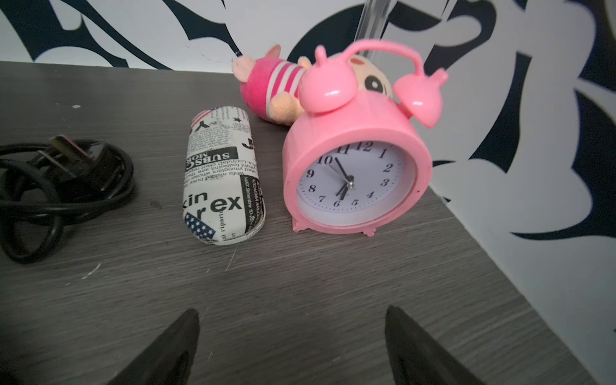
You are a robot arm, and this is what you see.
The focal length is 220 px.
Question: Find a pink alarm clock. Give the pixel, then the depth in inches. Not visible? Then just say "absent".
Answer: <353, 173>, 6.1 inches

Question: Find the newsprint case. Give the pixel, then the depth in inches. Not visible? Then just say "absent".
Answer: <221, 176>, 6.5 inches

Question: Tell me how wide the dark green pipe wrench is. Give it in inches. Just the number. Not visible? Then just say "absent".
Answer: absent

